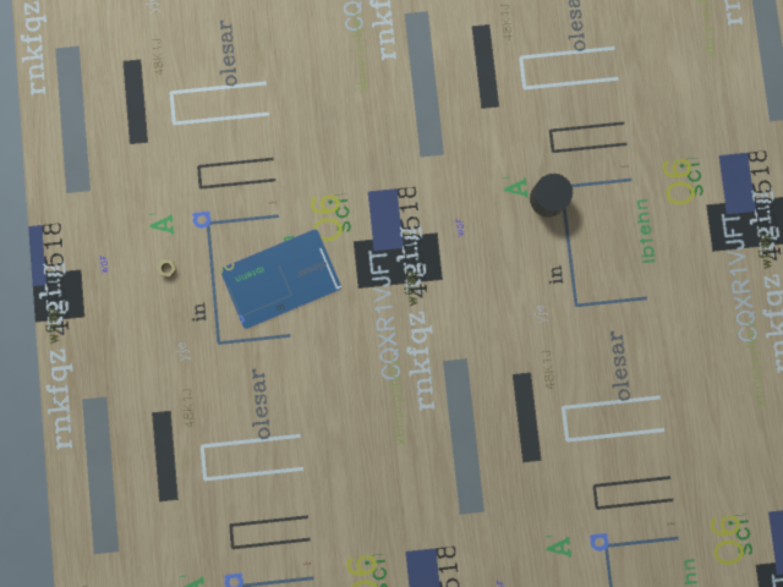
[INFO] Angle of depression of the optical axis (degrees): 85
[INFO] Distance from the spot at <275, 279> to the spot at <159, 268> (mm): 93
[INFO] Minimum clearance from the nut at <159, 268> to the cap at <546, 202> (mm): 292
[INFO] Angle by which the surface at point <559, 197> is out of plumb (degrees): 90
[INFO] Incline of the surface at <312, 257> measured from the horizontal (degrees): 0
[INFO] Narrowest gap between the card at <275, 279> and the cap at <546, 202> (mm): 168
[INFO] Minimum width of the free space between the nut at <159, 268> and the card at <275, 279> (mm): 35
